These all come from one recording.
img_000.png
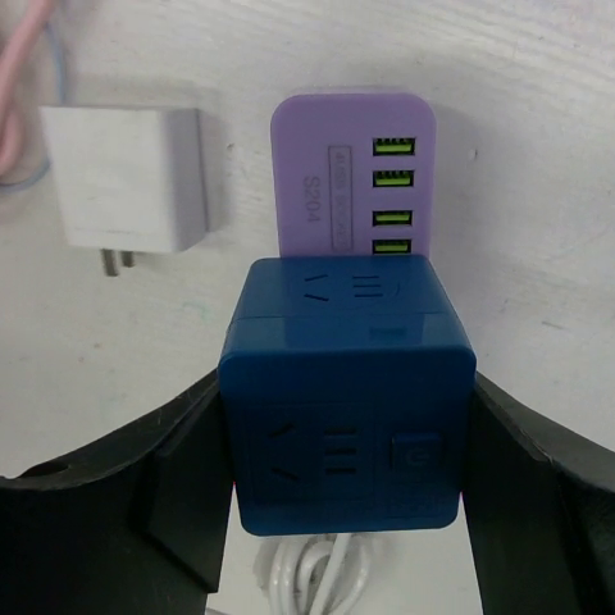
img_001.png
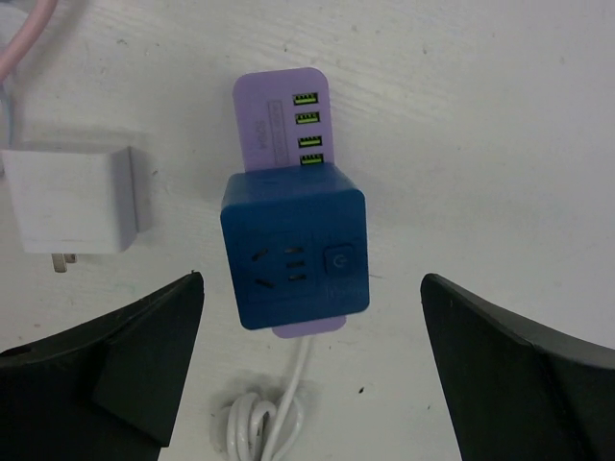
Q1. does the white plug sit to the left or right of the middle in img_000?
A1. Left.

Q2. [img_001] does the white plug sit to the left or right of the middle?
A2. Left.

